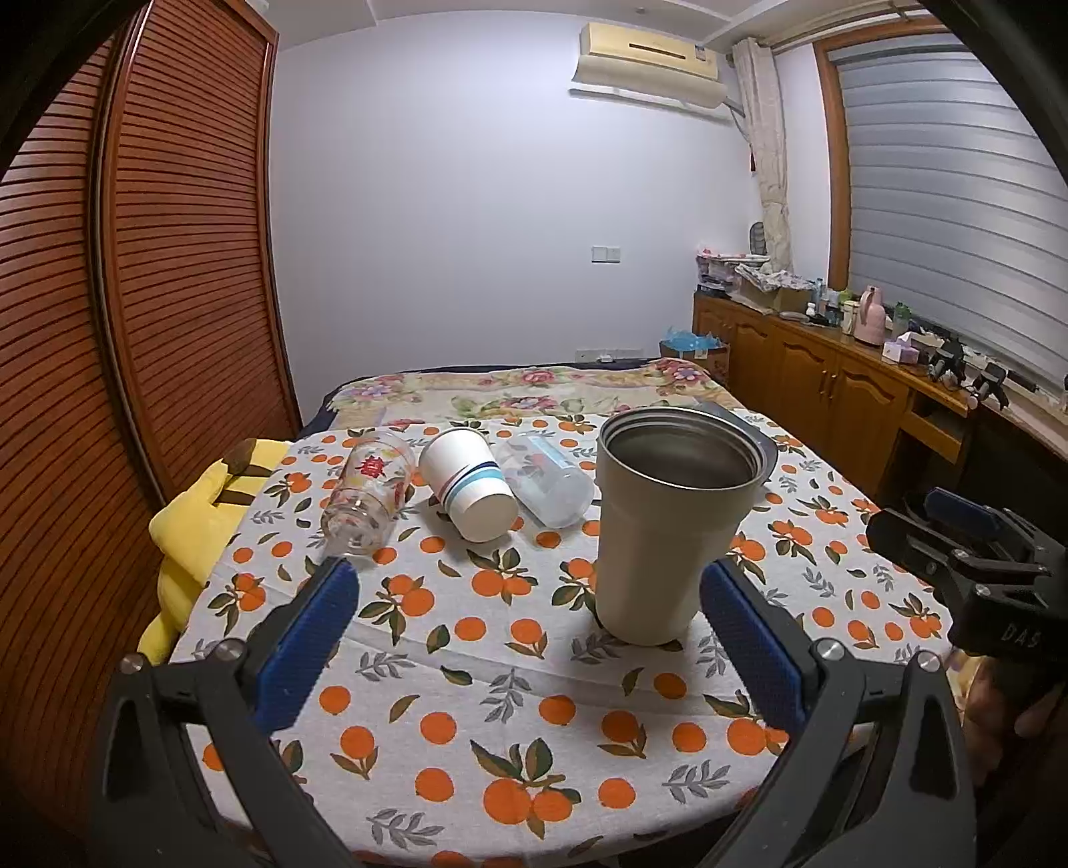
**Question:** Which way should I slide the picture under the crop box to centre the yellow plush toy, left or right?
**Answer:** Right

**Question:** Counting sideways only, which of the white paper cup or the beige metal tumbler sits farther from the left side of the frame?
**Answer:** The beige metal tumbler

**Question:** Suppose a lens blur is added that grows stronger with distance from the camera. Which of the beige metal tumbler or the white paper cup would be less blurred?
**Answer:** The beige metal tumbler

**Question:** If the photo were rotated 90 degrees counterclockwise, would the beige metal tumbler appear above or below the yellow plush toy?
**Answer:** Above

